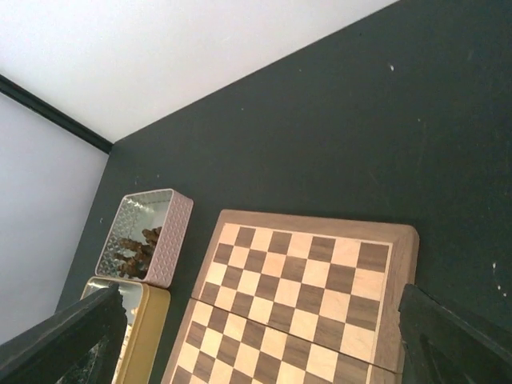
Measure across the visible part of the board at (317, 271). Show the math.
Actual size ≈ 14.3 cm
Endpoints: (296, 335), (336, 219)
Size in the image = √((336 − 296)² + (335 − 219)²) = 123 px
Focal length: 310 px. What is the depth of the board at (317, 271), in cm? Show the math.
Distance = focal length × actual size ÷ size in the image = 310 × 14.3 ÷ 123 = 36.0 cm
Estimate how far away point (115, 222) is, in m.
0.648
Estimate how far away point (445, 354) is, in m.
0.075
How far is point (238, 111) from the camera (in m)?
0.647
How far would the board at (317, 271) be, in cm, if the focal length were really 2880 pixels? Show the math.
Distance = focal length × actual size ÷ size in the image = 2880 × 14.3 ÷ 123 = 334.8 cm
